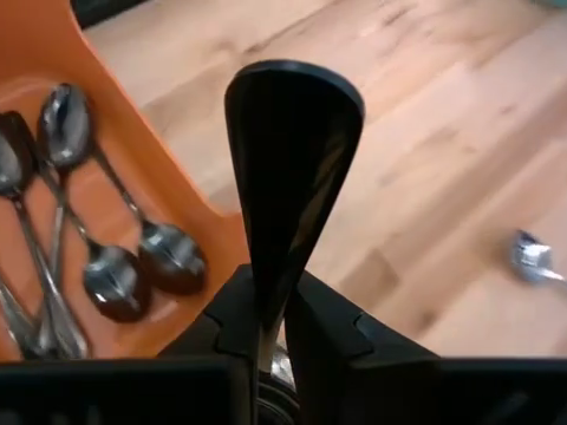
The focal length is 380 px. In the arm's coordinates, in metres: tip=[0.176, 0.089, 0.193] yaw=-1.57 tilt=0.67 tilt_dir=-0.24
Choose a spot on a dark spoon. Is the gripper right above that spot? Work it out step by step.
Dark spoon: pixel (291, 177)
Going straight down, the gripper lands at: (272, 283)
Error right in the image ≈ -0.009 m (measured in the arm's xy plane; from this camera angle, the point appears right of the landing spot)
Error up in the image ≈ 0.012 m
Image right, in the arm's axes = (cos(yaw), sin(yaw)) = (cos(-1.57), sin(-1.57)) = (0.001, -1.000)
Image up, in the arm's axes = (-sin(yaw), cos(yaw)) = (1.000, 0.001)
Move = error right × image right + error up × image up = -0.009 × (0.001, -1.000) + 0.012 × (1.000, 0.001) = (0.012, 0.009) m
Target = tip + move = (0.176, 0.089) + (0.012, 0.009) = (0.188, 0.098) m
Distance to move = √(0.012² + 0.009²) = 0.015 m
Lined up (within 0.02 m)? 0.015 < 0.02, so yes
